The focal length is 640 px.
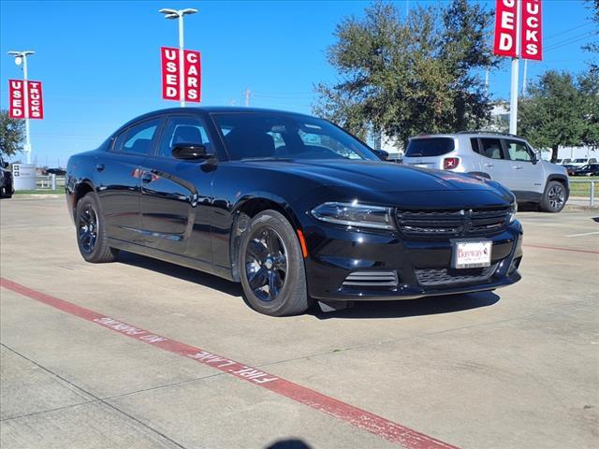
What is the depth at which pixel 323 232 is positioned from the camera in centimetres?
417

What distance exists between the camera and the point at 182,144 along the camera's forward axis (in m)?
5.15

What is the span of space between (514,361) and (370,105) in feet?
81.6

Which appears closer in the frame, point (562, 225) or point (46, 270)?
point (46, 270)

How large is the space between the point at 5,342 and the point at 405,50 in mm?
24600

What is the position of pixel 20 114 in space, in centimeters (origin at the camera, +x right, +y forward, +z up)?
(-1397, 3206, 550)

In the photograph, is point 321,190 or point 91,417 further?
point 321,190

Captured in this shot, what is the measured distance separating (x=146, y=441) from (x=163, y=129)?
3.88 m

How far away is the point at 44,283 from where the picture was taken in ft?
19.9

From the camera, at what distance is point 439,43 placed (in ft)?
87.9

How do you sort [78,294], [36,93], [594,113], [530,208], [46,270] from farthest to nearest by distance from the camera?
[594,113]
[36,93]
[530,208]
[46,270]
[78,294]

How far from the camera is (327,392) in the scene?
3.21 meters

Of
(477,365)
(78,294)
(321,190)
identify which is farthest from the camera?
(78,294)

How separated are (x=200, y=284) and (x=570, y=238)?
609cm

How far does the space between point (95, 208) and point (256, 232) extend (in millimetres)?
2931

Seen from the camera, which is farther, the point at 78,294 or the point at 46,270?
the point at 46,270

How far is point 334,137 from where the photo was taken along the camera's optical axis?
5.86m

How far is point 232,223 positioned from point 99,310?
1266mm

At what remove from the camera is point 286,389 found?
325 cm

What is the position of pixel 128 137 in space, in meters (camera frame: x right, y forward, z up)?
(-1.78, 6.68, 0.91)

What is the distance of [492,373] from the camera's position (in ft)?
11.4

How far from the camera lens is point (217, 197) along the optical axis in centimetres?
500

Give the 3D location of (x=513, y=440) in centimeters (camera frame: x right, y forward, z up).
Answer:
(89, 268, -90)
